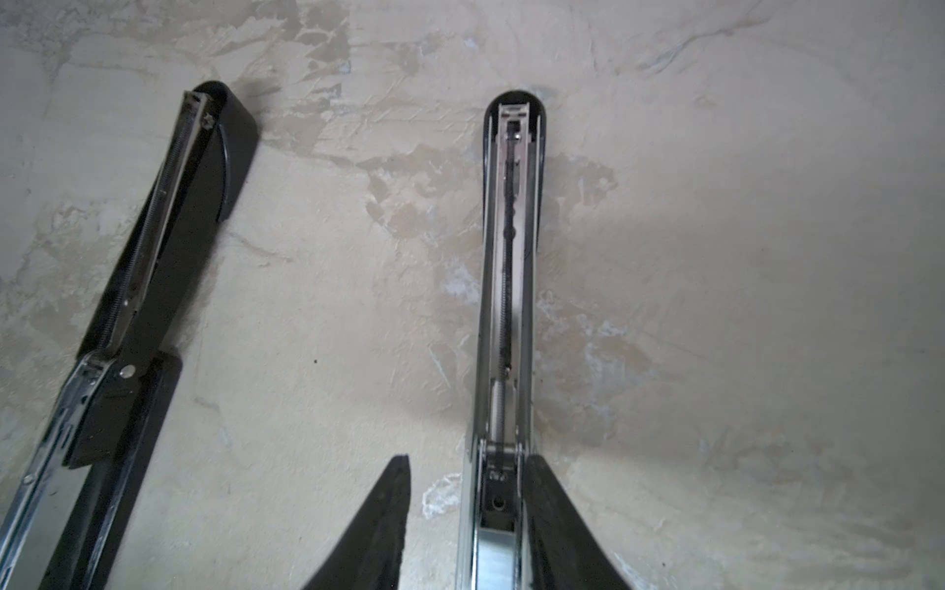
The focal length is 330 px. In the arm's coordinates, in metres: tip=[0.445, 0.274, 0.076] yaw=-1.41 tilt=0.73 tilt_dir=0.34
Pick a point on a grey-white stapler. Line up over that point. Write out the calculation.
Grey-white stapler: pixel (508, 255)
Going straight down, the gripper lands at: (477, 455)
Error right in the picture ≈ 0.013 m
Error up in the picture ≈ 0.077 m
Picture right, in the arm's axes = (cos(yaw), sin(yaw)) = (cos(-1.41), sin(-1.41)) = (0.160, -0.987)
Picture up, in the arm's axes = (-sin(yaw), cos(yaw)) = (0.987, 0.160)
Move = error right × picture right + error up × picture up = 0.013 × (0.160, -0.987) + 0.077 × (0.987, 0.160) = (0.078, -0.001) m
Target = tip + move = (0.445, 0.274) + (0.078, -0.001) = (0.523, 0.273) m
Distance to move = √(0.078² + (-0.001)²) = 0.078 m
Lined up before the move (within 0.02 m)? 0.078 ≥ 0.02, so no
